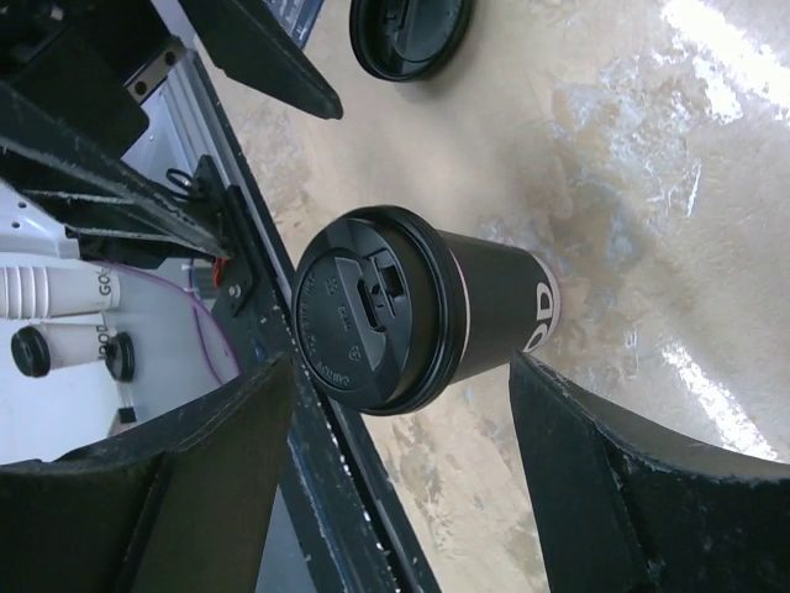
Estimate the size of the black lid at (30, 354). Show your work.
Physical span ≈ 8.4 cm
Opposite edges: (24, 328), (36, 377)
Span in the image = √((36 − 24)² + (377 − 328)²) = 50 px
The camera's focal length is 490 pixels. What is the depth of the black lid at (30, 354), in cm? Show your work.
Distance = focal length × physical span ÷ span in the image = 490 × 8.4 ÷ 50 = 82.3 cm
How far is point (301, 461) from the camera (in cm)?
45.0
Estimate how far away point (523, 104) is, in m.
0.28
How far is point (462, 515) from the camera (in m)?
0.32
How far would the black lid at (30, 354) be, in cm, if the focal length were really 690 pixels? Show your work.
Distance = focal length × physical span ÷ span in the image = 690 × 8.4 ÷ 50 = 115.9 cm
